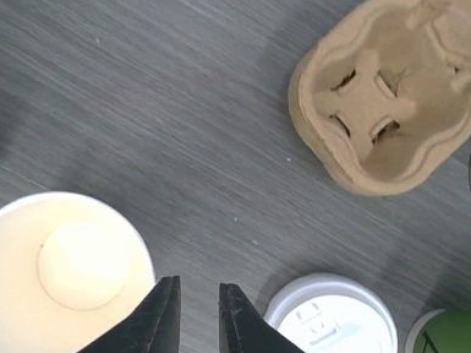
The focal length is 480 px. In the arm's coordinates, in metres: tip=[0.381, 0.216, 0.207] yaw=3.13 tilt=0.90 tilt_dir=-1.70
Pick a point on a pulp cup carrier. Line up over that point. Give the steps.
Pulp cup carrier: pixel (423, 68)
Going straight down, the gripper lands at: (165, 266)
Error right in the picture ≈ 0.160 m
Error up in the picture ≈ 0.127 m
Picture right, in the arm's axes = (cos(yaw), sin(yaw)) = (cos(3.13), sin(3.13)) = (-1.000, 0.012)
Picture up, in the arm's axes = (-sin(yaw), cos(yaw)) = (-0.012, -1.000)
Move = error right · picture right + error up · picture up = 0.160 · (-1.000, 0.012) + 0.127 · (-0.012, -1.000) = (-0.162, -0.125) m
Target = tip + move = (0.381, 0.216) + (-0.162, -0.125) = (0.219, 0.091) m
Distance to move = √((-0.162)² + (-0.125)²) = 0.205 m
Lined up before the move (within 0.02 m)? 0.205 ≥ 0.02, so no
